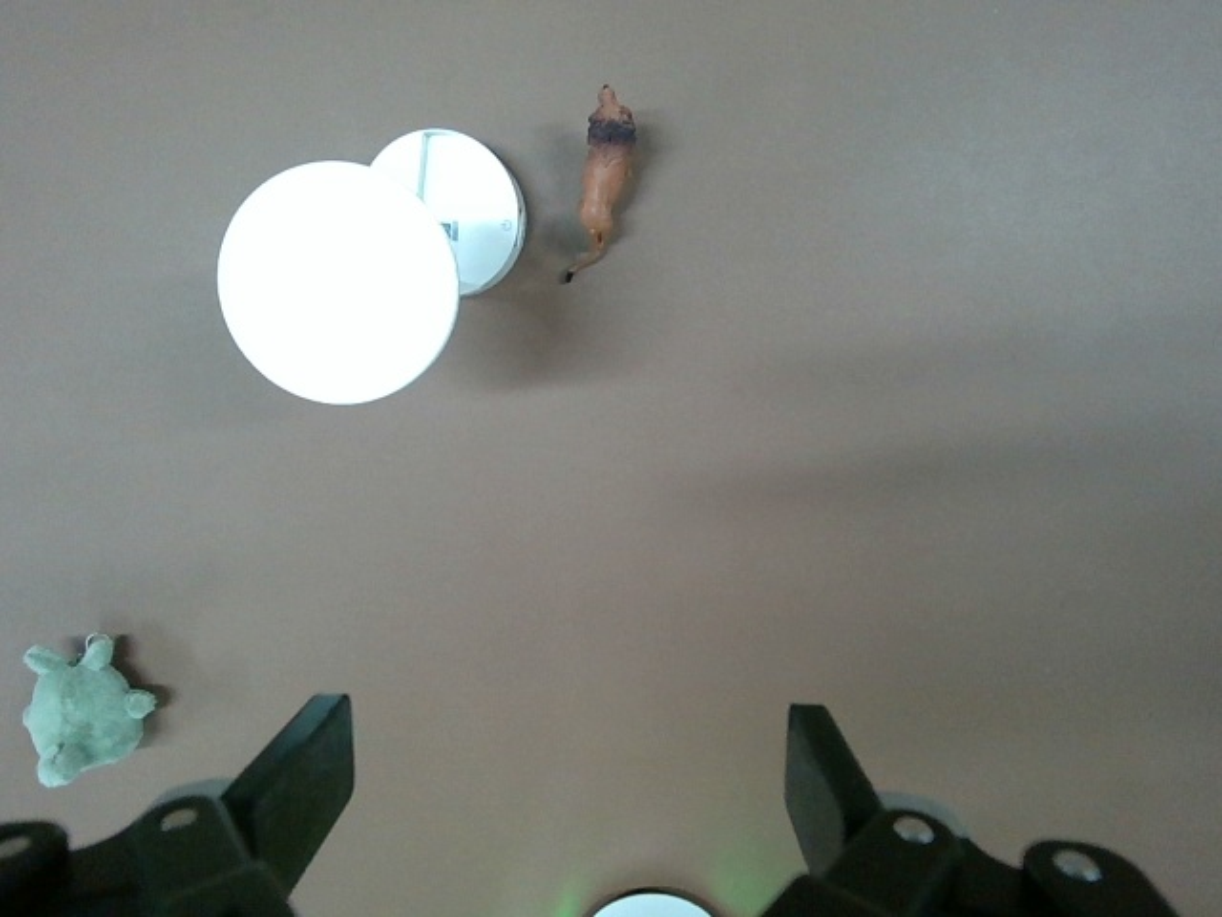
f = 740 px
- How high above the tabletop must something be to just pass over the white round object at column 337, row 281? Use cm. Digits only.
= 22.8
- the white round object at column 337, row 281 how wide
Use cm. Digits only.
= 11.5
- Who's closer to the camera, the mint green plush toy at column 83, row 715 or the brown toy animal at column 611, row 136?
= brown toy animal
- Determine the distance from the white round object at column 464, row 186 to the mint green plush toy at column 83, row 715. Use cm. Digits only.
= 54.7
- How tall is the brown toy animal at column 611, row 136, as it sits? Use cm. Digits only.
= 7.4
